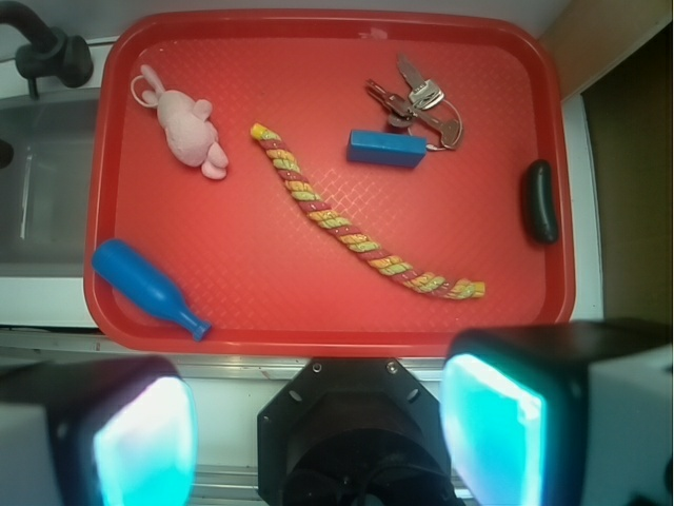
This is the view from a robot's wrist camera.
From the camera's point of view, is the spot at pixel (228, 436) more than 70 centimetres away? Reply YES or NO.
NO
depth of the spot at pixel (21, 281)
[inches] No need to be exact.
About 11 inches.
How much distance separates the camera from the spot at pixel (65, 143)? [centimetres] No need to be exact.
Estimated at 30 centimetres.
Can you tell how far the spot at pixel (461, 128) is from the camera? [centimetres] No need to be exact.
Somewhere near 30 centimetres.
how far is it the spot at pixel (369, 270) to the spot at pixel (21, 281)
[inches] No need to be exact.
About 12 inches.
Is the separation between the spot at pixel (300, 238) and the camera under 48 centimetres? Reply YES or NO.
YES
